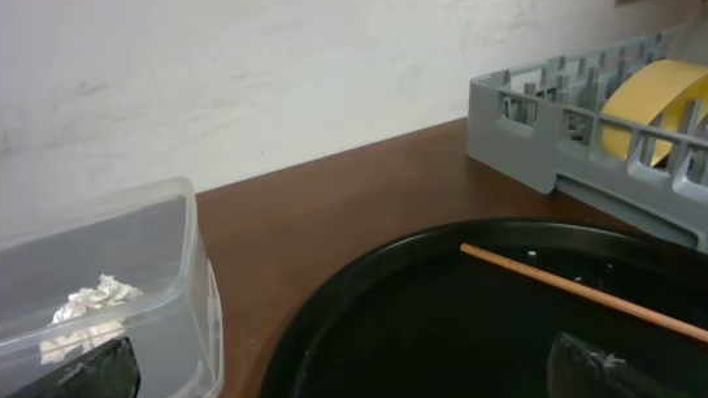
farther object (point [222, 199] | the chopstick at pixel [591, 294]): point [222, 199]
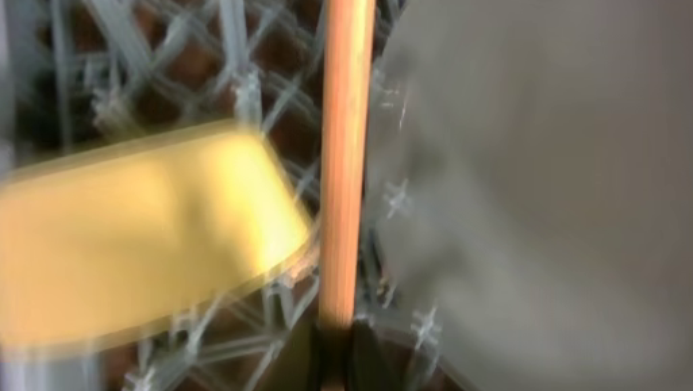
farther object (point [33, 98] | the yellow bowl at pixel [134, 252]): point [33, 98]
